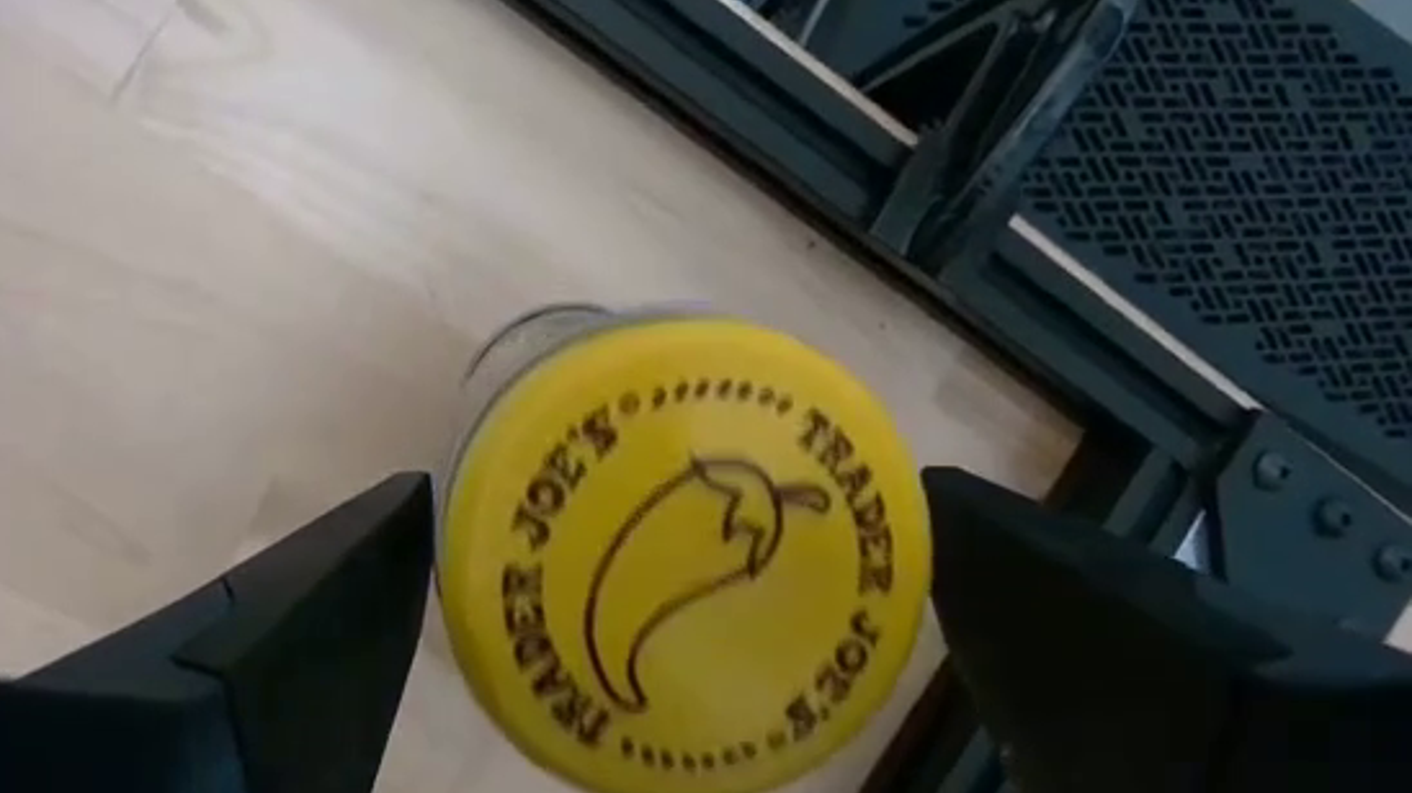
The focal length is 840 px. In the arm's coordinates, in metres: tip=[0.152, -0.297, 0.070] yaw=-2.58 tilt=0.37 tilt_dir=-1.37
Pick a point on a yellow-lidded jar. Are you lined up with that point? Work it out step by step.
Yellow-lidded jar: pixel (686, 536)
Where the gripper would land: (674, 504)
Gap right in the image ≈ -0.006 m
Gap up in the image ≈ 0.002 m
Image right, in the arm's axes = (cos(yaw), sin(yaw)) = (cos(-2.58), sin(-2.58)) = (-0.846, -0.533)
Image up, in the arm's axes = (-sin(yaw), cos(yaw)) = (0.533, -0.846)
Move = gap right * image right + gap up * image up = -0.006 * (-0.846, -0.533) + 0.002 * (0.533, -0.846) = (0.006, 0.002) m
Goal = tip + move = (0.152, -0.297) + (0.006, 0.002) = (0.158, -0.295) m
Distance to move = sqrt(0.006^2 + 0.002^2) = 0.006 m
Lined up (within 0.02 m)? 0.006 < 0.02, so yes
